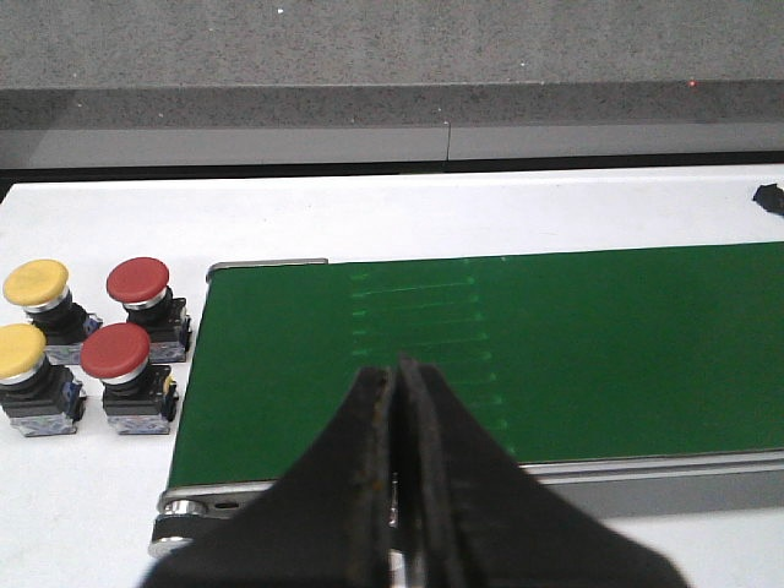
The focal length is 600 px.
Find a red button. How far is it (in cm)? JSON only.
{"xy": [137, 281], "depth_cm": 37.8}
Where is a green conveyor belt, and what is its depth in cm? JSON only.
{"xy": [635, 352], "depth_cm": 34.8}
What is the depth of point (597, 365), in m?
0.342
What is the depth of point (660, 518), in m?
0.353
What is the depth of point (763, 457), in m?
0.310
